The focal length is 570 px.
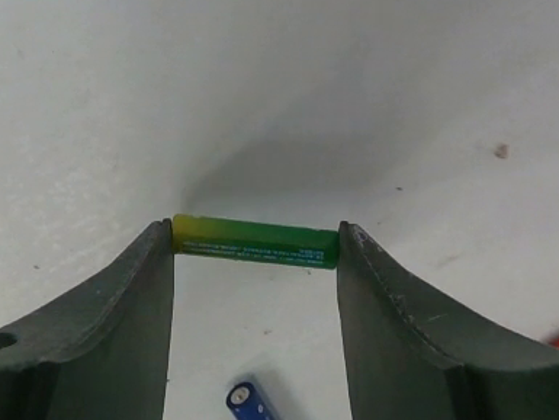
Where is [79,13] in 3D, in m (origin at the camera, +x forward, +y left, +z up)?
(0.131, 0.048, 0.047)

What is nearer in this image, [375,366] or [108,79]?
[375,366]

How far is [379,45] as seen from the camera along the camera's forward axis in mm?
142

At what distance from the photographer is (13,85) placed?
0.447 ft

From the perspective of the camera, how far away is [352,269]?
0.409 ft

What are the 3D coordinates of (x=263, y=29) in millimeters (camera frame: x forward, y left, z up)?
(137, 4, 44)

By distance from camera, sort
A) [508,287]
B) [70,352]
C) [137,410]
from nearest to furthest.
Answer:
1. [70,352]
2. [137,410]
3. [508,287]

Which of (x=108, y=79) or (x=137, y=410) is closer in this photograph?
(x=137, y=410)

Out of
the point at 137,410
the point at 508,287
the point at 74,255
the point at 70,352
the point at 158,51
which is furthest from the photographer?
the point at 508,287

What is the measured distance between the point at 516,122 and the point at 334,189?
5.3 centimetres

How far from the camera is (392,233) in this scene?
0.547ft

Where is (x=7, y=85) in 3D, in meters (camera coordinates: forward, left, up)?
(0.136, 0.067, 0.031)

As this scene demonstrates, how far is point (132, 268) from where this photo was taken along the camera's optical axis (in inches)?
4.24

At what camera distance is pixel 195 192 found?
0.506 ft

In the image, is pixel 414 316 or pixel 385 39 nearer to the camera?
pixel 414 316

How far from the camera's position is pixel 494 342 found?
73 mm

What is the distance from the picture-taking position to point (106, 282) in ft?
0.33

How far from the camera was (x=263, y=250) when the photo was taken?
143 millimetres

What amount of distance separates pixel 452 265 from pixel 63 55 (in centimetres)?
12.4

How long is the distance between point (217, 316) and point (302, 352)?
0.03m

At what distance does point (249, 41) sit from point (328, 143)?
0.04 meters

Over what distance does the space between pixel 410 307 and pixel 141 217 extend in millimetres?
89

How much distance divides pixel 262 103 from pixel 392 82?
0.113 ft
